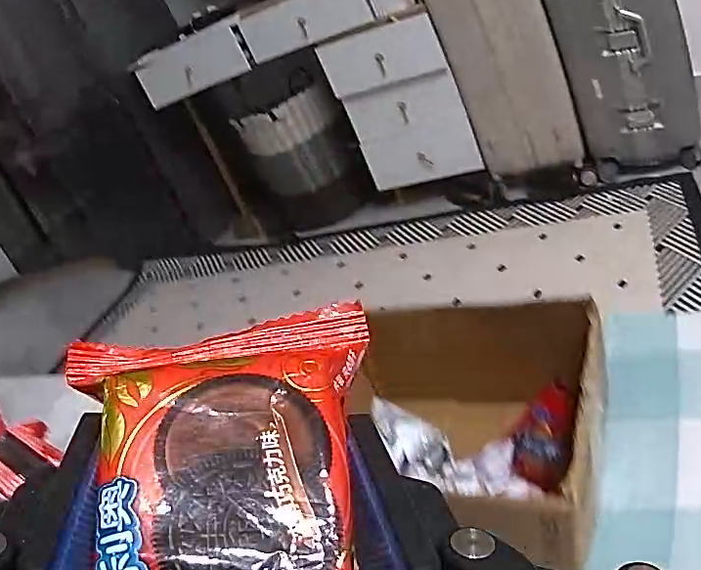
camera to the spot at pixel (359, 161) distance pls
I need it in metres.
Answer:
approximately 2.21 meters
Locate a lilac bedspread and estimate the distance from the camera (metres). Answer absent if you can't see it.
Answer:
absent
